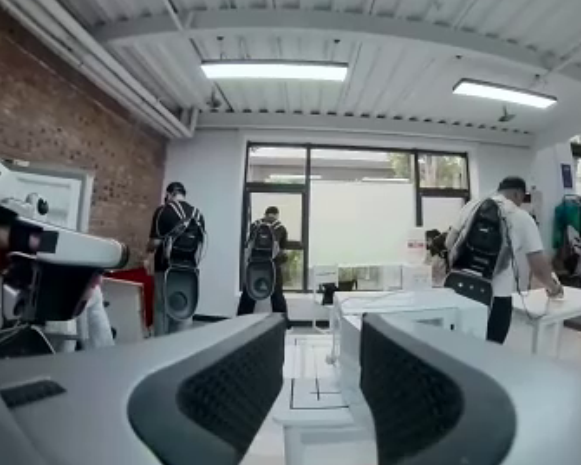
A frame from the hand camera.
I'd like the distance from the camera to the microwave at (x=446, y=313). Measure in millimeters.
Maybe 735 millimeters.
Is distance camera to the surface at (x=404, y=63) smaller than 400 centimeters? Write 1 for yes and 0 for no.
1
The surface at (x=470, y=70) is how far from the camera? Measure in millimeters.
1974 millimeters, roughly.
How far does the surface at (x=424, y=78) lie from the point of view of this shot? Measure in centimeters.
Depth: 228.5 centimeters.
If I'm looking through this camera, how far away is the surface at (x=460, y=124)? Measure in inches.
129.7 inches or so.
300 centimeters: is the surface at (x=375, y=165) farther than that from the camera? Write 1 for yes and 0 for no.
1
